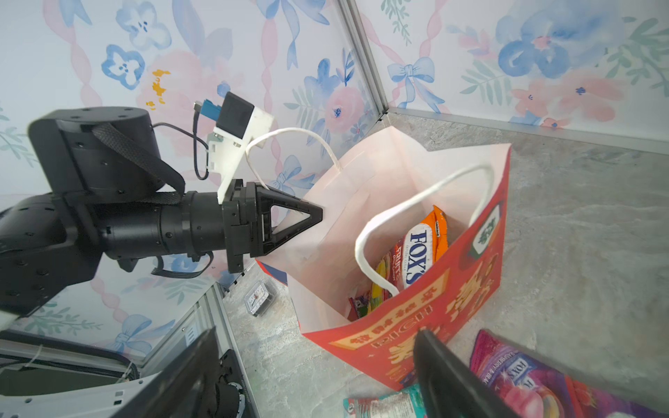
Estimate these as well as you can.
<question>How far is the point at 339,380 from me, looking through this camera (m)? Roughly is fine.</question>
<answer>0.38 m</answer>
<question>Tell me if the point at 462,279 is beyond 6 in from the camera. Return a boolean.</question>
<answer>true</answer>
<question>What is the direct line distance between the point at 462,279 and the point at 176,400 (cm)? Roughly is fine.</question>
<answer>22 cm</answer>
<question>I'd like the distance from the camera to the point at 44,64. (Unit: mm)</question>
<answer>358 mm</answer>
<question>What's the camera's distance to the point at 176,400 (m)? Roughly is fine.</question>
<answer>0.06 m</answer>
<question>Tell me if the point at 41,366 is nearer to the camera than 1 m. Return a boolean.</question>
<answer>true</answer>
